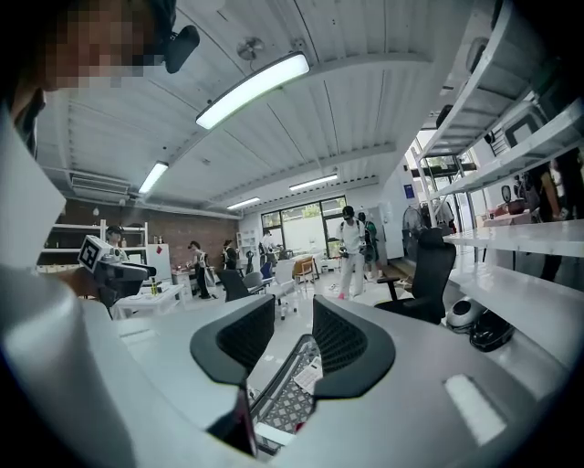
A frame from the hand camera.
Please identify which of point (291, 282) and point (338, 286) is nearest the camera. Tell me briefly.
Pretty sure it's point (291, 282).
Is it the case that point (239, 132) lies farther from the camera than point (305, 201)? (Y/N)
N.
Less than 8 meters from the camera: is that where point (233, 207) is? (Y/N)
Y.
What distance is point (291, 117) from the camera at, in m? Tell me briefly.
Approximately 1.62 meters.
Judge whether point (322, 179) lies more than 7 meters away from the camera. (Y/N)
N.
